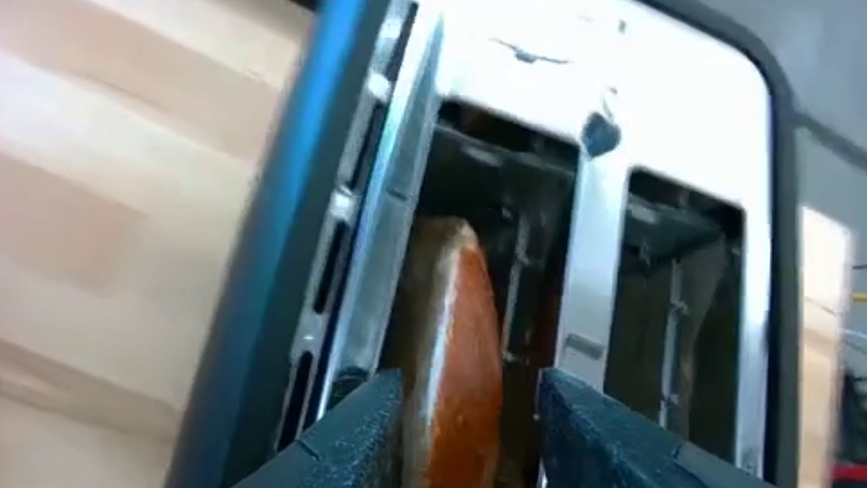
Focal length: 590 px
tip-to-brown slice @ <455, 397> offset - 0.5 cm to the left, then 0.3 cm up, then 0.3 cm back
